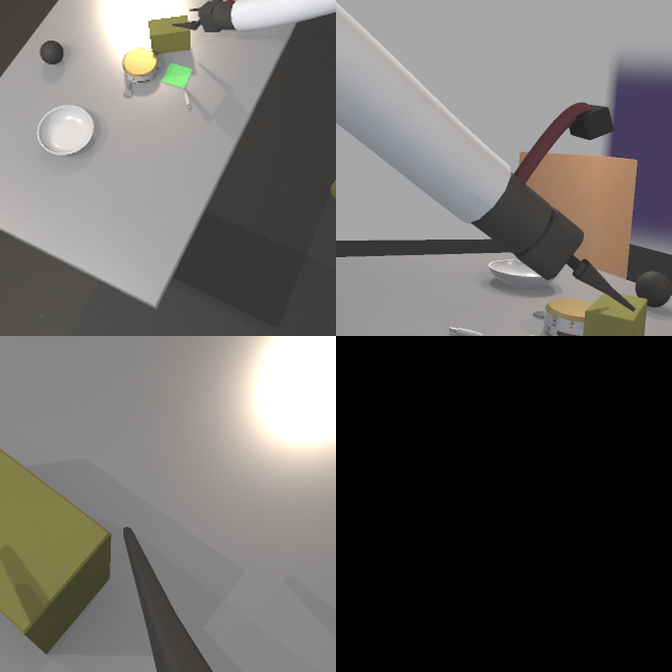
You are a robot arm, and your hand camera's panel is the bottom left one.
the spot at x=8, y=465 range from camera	7 in
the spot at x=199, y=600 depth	10 in
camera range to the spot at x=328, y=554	10 in
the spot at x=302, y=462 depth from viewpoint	11 in
